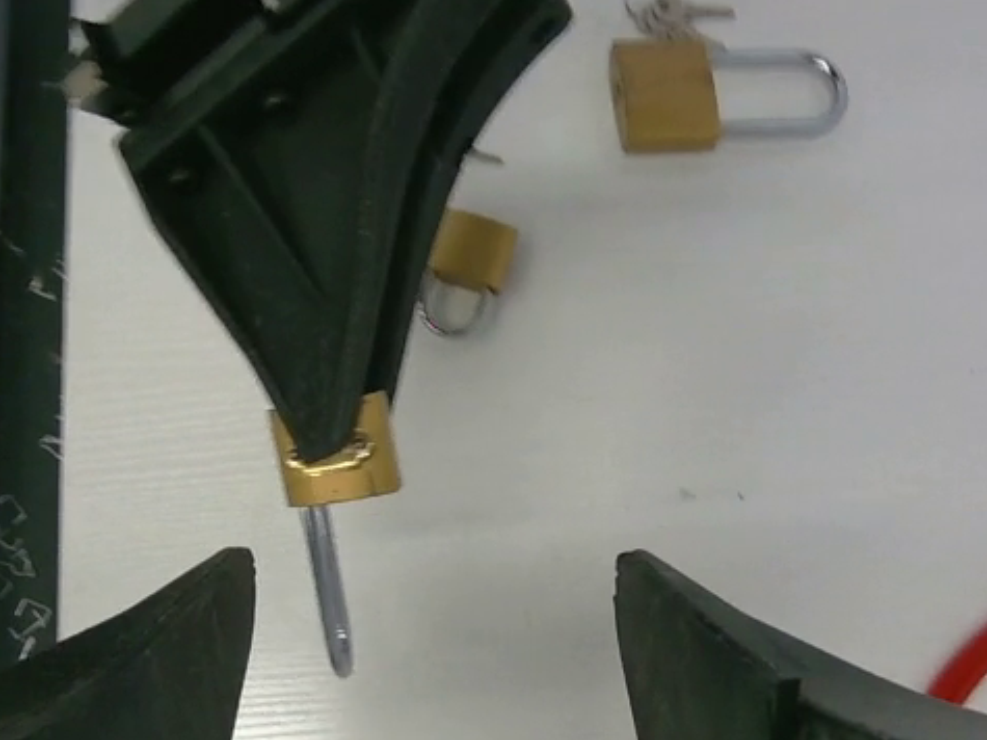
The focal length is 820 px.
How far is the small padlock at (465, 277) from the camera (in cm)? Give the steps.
Real span ~ 5.6 cm
Endpoints: (449, 335), (484, 216)
Apparent span = sqrt((484 - 449)**2 + (335 - 216)**2) = 124 px
Distance from the camera = focal length * real span / apparent span = 820 * 5.6 / 124 = 37.0 cm
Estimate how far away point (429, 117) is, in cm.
17.5
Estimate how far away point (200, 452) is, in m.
0.349
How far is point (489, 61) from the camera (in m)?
0.187
